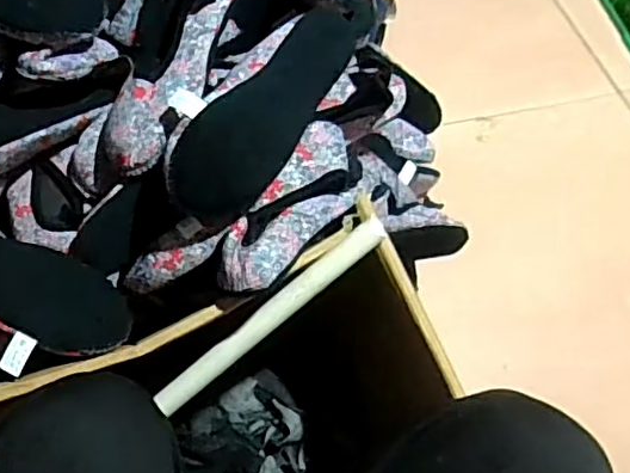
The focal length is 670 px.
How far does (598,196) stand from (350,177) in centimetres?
63.6

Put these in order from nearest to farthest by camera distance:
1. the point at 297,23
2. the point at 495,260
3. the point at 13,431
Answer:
the point at 13,431 < the point at 297,23 < the point at 495,260

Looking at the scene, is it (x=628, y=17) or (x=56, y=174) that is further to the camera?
(x=628, y=17)

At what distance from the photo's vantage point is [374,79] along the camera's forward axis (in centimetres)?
76.3

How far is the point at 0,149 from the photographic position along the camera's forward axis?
60.7 centimetres

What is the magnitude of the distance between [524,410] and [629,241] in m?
0.755

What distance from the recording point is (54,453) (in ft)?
1.357

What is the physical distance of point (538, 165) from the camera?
3.850 feet

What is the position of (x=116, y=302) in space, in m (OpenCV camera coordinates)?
(-0.188, 0.062, 0.612)

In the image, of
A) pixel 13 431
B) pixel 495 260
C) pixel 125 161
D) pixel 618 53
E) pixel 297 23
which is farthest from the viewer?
pixel 618 53

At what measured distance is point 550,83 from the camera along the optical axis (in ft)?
4.864

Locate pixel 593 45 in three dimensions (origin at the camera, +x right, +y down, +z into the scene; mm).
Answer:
(523, -366, 1403)

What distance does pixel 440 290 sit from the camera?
1.067 meters

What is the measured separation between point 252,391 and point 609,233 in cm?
65.5

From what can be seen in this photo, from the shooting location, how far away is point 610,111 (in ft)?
4.223

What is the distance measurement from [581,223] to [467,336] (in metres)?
0.267

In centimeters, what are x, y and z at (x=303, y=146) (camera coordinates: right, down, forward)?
(-1.4, -8.9, 67.2)

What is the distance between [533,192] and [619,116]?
0.274 meters

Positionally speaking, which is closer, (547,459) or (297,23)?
(547,459)

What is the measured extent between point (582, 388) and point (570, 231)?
0.814ft

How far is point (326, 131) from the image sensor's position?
2.258 ft

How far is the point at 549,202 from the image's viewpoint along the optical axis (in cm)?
114.1

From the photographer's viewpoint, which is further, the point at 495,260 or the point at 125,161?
the point at 495,260
